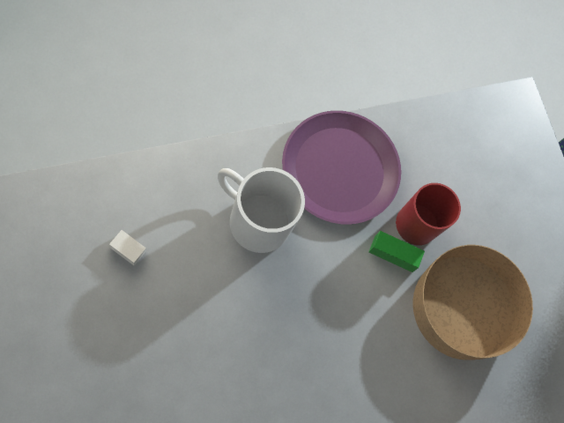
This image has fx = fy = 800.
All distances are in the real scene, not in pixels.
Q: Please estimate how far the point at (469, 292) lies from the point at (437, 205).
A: 4.7 in
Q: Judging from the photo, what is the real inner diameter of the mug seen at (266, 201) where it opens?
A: 2.9 in
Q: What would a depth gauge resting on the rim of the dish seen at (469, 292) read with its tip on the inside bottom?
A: 1.8 in
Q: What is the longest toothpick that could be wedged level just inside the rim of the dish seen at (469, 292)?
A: 5.6 in
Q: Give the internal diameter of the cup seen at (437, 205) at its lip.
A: 2.2 in
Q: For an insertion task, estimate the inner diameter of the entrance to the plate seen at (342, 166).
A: 6.1 in
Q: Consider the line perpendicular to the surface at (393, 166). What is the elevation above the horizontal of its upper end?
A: 53 degrees
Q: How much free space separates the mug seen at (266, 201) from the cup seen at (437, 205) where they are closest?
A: 5.5 in
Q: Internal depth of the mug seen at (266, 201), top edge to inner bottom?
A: 3.5 in
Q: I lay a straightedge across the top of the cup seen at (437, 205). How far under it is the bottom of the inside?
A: 3.1 in
